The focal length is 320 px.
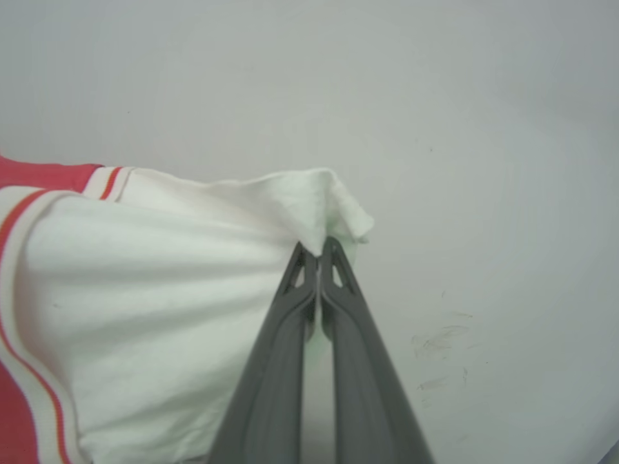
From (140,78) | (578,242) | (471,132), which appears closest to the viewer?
(140,78)

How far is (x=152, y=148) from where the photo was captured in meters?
0.334

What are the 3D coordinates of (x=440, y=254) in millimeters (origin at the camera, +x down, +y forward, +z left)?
(31, 428, -180)

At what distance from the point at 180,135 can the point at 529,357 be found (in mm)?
621

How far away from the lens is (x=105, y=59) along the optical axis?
297 mm

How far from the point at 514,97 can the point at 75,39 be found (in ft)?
1.542

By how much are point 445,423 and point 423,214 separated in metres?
0.424

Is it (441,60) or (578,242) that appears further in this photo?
(578,242)

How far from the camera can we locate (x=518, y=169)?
39.0cm

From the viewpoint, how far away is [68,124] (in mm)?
315

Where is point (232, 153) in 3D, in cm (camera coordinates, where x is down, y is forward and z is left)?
(-8.7, 34.6, 8.5)

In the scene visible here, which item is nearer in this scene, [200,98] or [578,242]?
[200,98]

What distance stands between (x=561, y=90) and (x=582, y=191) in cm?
14.0

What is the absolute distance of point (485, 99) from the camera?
35.6 centimetres

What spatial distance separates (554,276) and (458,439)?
376 millimetres

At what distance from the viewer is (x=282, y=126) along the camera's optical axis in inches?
13.42

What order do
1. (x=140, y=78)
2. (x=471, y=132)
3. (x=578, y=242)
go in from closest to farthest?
(x=140, y=78), (x=471, y=132), (x=578, y=242)

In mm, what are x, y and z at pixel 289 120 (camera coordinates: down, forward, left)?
(-121, 339, 22)

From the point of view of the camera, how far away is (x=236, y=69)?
314 millimetres

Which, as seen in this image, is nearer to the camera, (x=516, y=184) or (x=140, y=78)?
(x=140, y=78)

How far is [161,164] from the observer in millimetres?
342

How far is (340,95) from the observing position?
335mm

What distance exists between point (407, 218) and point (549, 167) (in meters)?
0.195
